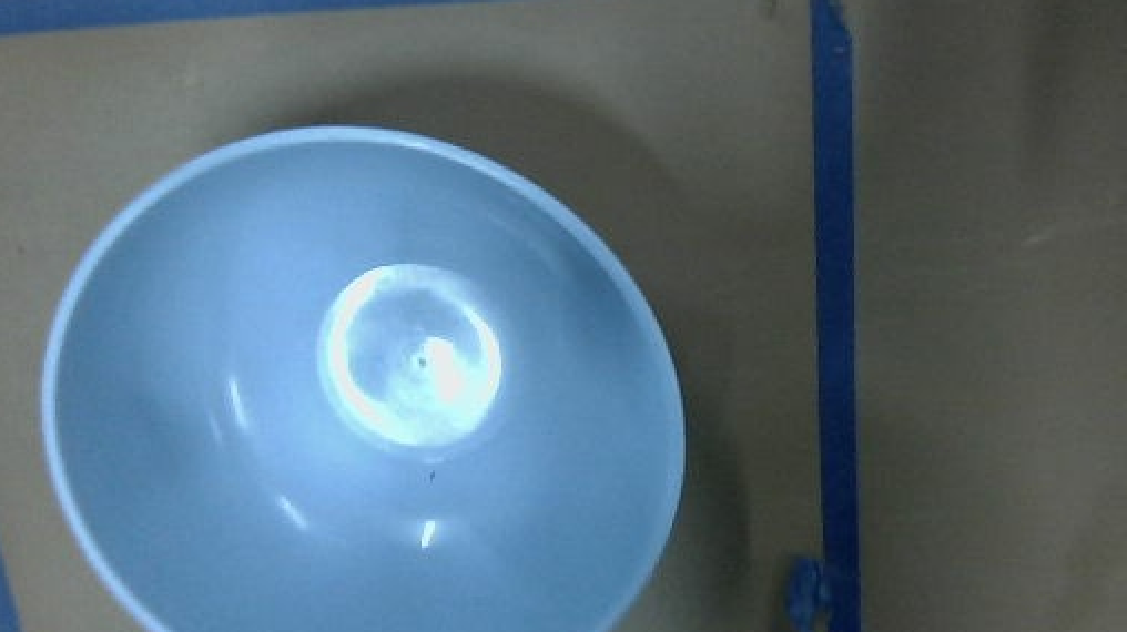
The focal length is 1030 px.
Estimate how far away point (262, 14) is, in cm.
24.4
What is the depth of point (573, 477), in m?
0.26
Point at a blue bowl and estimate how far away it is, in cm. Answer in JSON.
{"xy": [362, 398], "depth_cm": 27.1}
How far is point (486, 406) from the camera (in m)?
0.27
